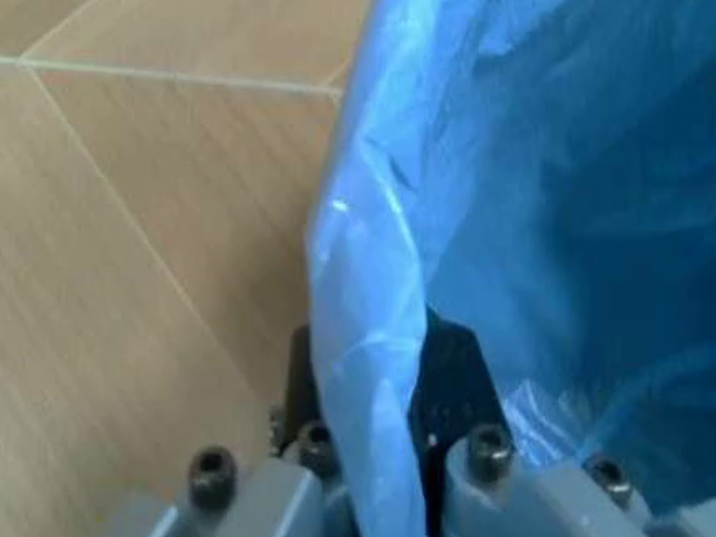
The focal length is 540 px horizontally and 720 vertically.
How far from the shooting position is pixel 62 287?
0.992 ft

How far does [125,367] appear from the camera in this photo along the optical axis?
0.296 m

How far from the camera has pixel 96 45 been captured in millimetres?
350

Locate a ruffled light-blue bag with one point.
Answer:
(599,161)

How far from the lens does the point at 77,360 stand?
29.2cm

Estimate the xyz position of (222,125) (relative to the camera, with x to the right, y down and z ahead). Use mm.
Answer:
(-89, -70, 348)

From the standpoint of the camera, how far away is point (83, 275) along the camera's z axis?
1.005 feet

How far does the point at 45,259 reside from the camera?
1.002 ft

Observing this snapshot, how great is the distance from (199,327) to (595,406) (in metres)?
0.212

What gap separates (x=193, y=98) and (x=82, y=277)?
4.42 inches

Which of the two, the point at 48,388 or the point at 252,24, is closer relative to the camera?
the point at 48,388

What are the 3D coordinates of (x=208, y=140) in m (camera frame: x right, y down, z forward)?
(-0.097, -0.062, 0.343)

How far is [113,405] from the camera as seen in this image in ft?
0.949

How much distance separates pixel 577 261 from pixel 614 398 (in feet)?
0.174

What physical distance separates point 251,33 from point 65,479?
0.796 feet

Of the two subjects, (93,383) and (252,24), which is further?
(252,24)

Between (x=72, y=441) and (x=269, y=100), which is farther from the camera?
(x=269, y=100)

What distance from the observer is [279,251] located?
0.330m
